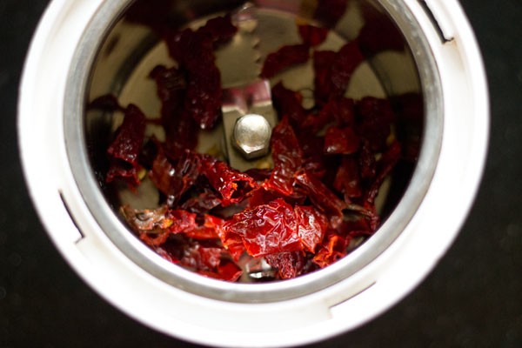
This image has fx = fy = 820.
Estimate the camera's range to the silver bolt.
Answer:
Roughly 20.1 cm
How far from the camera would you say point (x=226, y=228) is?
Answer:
Roughly 19.3 cm
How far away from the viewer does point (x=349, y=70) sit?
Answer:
Roughly 21.5 cm
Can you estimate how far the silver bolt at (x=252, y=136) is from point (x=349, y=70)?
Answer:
Roughly 3.4 cm
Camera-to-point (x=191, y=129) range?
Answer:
Roughly 21.5 cm
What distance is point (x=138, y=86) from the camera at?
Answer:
Roughly 21.5 cm
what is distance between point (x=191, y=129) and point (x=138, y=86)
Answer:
Roughly 1.8 cm
